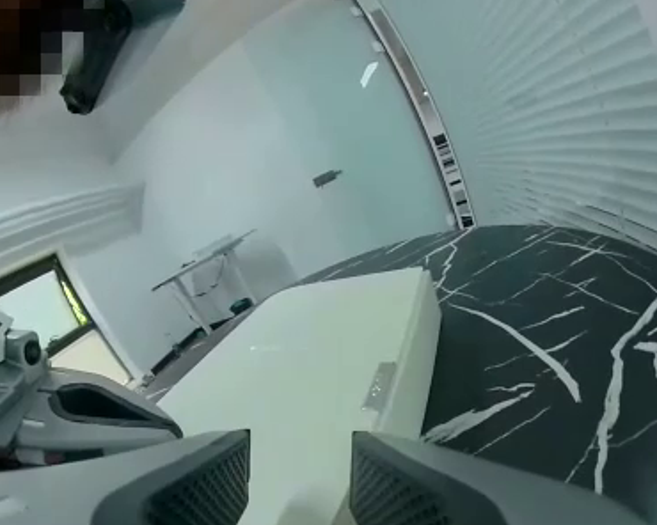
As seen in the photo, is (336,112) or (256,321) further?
(336,112)

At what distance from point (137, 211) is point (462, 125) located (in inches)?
132.65

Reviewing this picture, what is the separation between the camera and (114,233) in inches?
103.49

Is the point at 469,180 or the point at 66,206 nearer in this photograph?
the point at 469,180

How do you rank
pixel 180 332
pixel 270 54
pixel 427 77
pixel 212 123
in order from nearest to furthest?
pixel 427 77 → pixel 270 54 → pixel 212 123 → pixel 180 332

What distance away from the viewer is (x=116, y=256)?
2571mm

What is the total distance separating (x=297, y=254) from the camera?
2454mm

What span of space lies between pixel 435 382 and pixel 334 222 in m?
2.028

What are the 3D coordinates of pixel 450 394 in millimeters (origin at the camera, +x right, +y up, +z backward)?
(93, -96, -178)

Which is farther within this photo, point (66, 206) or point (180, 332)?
point (180, 332)

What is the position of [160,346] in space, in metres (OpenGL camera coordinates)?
(-1.996, -0.964, -2.718)

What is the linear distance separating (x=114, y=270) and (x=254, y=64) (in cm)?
253.7

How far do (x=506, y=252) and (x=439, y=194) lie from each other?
1.768 metres

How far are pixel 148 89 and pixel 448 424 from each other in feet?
11.470

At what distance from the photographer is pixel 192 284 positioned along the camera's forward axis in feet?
9.722

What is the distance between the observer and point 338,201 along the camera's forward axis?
2118 mm

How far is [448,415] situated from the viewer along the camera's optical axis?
0.161 m

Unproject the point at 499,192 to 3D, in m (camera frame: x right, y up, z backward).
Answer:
(0.516, 0.222, -0.750)

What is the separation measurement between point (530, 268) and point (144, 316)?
341.3 cm

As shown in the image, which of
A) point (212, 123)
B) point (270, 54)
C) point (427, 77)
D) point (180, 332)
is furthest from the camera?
point (180, 332)

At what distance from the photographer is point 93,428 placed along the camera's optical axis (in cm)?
10.7

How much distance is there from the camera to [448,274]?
36.8 cm

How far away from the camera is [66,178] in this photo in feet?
7.013
